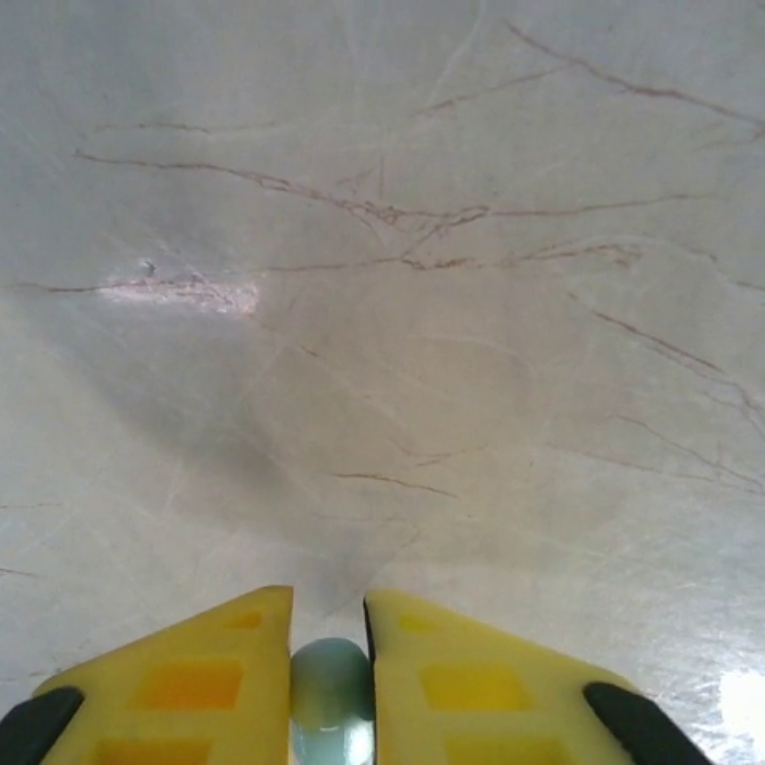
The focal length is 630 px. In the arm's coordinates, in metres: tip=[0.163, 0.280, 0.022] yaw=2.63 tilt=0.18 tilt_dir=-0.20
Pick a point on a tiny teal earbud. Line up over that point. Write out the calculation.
Tiny teal earbud: at (332, 694)
Going straight down, the gripper lands at: (330, 620)
Error right in the image ≈ 0.002 m
Error up in the image ≈ 0.001 m
Image right, in the arm's axes = (cos(yaw), sin(yaw)) = (cos(2.63), sin(2.63)) = (-0.872, 0.490)
Image up, in the arm's axes = (-sin(yaw), cos(yaw)) = (-0.490, -0.872)
Move = error right × image right + error up × image up = 0.002 × (-0.872, 0.490) + 0.001 × (-0.490, -0.872) = (-0.002, 0.000) m
New position = tip + move = (0.163, 0.280) + (-0.002, 0.000) = (0.161, 0.280) m
Distance to move = √((-0.002)² + 0.000²) = 0.002 m
Already lined up (within 0.02 m)? 0.002 < 0.02, so yes
